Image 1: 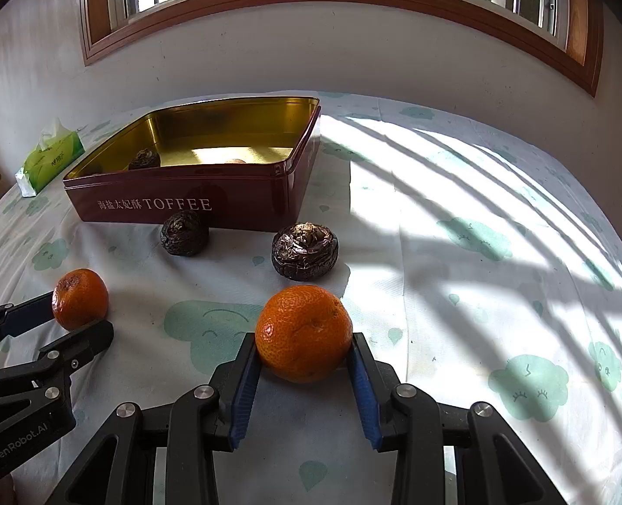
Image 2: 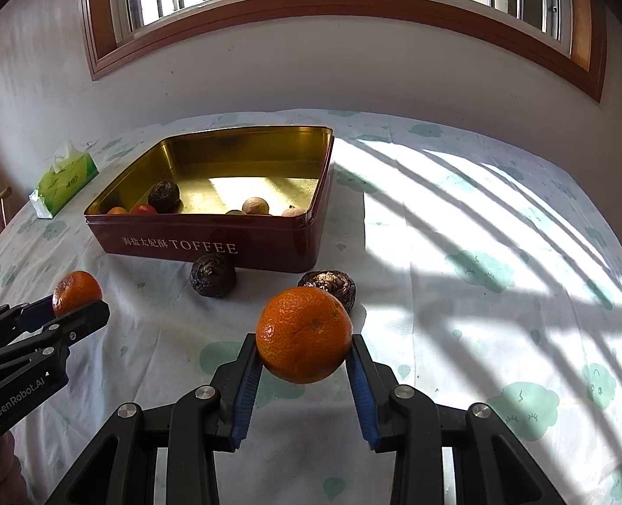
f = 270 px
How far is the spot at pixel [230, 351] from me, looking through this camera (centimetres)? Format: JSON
{"result_cm": 15.4}
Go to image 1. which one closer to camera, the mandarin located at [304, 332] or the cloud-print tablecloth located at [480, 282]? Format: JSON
{"result": "mandarin"}
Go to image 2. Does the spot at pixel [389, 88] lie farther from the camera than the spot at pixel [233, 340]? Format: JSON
{"result": true}
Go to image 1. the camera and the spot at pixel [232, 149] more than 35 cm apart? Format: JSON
{"result": false}
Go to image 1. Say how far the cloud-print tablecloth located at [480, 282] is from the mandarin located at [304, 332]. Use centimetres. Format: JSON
{"result_cm": 12.9}
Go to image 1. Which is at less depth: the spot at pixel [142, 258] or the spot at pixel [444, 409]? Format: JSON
{"result": "spot at pixel [444, 409]"}
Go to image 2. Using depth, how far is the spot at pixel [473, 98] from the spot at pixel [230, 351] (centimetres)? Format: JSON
{"result_cm": 68.2}
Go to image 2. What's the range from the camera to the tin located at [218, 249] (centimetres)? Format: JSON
{"result_cm": 19.2}
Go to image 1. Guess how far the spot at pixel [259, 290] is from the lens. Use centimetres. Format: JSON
{"result_cm": 14.8}
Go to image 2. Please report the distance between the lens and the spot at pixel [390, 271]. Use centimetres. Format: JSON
{"result_cm": 19.7}
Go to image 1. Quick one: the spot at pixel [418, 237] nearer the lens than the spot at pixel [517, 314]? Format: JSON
{"result": false}
